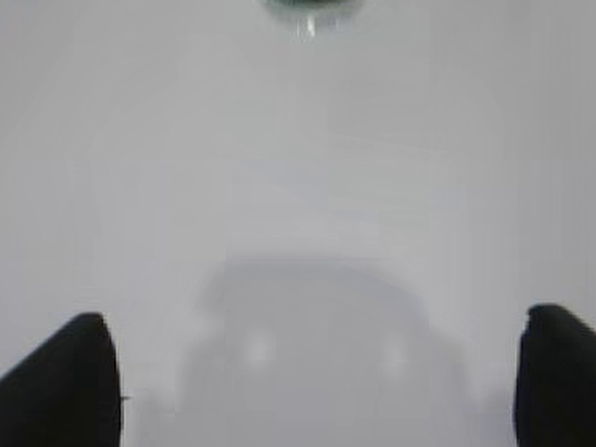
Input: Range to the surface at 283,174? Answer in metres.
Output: 0.353 m
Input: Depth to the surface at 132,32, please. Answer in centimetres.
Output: 38.7 cm
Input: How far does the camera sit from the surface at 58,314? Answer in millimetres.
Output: 329 mm
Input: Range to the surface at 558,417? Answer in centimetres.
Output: 10.2 cm
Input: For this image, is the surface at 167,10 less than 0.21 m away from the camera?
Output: No
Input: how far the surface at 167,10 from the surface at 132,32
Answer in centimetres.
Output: 2.1 cm
